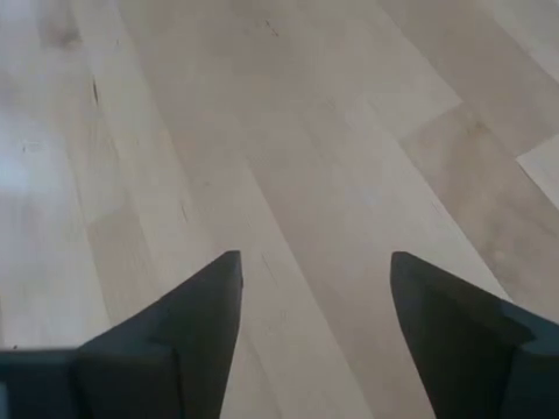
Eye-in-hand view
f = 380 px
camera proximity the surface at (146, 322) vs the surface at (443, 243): surface at (146, 322)
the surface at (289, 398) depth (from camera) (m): 0.209
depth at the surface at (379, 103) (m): 0.244
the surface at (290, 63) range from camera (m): 0.277
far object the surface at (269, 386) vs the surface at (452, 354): surface at (269, 386)
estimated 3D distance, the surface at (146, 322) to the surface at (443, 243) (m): 0.181
